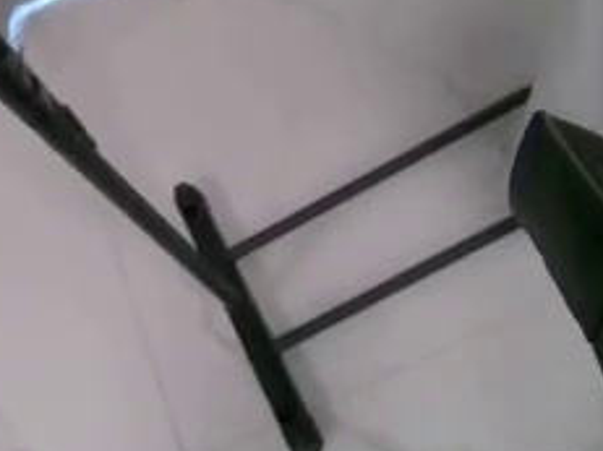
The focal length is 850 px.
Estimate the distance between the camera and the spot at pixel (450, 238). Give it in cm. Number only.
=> 111.7
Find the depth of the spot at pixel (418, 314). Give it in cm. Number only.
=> 109.3
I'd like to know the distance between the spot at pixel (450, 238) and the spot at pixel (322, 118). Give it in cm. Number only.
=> 24.8
